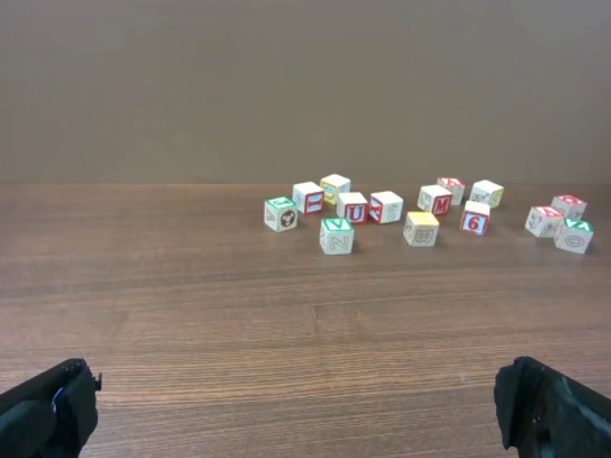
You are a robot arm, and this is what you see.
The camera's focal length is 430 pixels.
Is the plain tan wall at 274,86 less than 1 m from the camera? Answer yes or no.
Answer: yes
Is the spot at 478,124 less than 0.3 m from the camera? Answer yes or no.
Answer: no
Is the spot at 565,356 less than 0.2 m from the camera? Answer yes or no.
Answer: no
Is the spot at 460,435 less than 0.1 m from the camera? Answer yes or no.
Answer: no
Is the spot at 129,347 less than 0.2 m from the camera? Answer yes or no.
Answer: no
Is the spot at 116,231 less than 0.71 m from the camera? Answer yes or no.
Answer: yes
